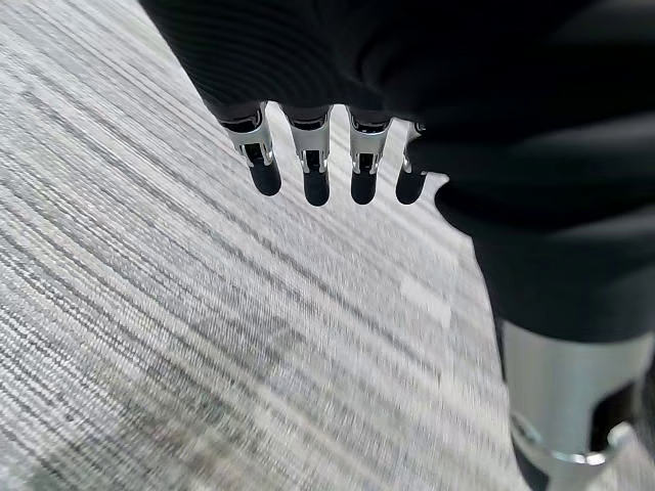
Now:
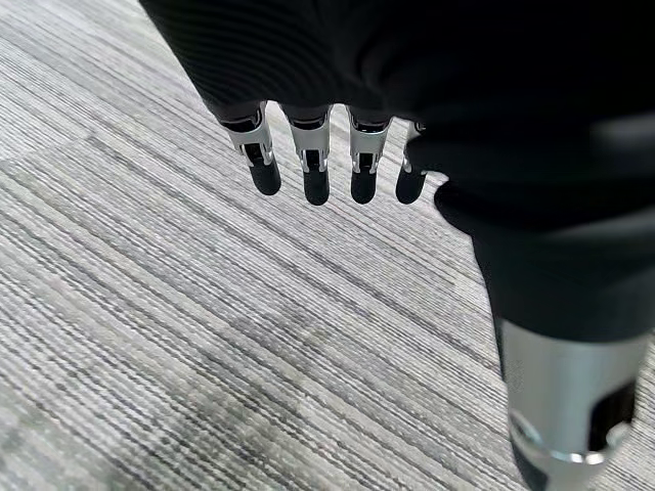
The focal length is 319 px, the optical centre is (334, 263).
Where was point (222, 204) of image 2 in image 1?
[193, 197]
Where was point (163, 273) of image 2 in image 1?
[120, 266]
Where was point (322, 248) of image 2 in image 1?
[294, 252]
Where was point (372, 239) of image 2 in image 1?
[345, 248]
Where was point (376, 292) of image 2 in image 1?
[344, 301]
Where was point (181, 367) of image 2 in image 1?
[130, 368]
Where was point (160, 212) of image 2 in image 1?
[124, 200]
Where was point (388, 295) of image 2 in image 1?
[356, 305]
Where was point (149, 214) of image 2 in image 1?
[112, 201]
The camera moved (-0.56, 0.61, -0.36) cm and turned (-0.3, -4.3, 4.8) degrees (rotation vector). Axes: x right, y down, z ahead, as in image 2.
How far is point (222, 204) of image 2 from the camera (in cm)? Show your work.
In image 1: (193, 197)
Lens distortion: small
Without the rotation = (193, 197) rotated by (0.3, 4.3, -4.8) degrees = (216, 208)
Parallax in x = 216 - 222 = -6 px, too small to triangulate
Estimated depth ~ 35.8 cm
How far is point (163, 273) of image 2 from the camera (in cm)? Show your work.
In image 1: (120, 266)
Lens distortion: small
Without the rotation = (120, 266) rotated by (0.3, 4.3, -4.8) degrees = (154, 280)
Parallax in x = 154 - 163 = -9 px, too small to triangulate
Estimated depth ~ 28.1 cm
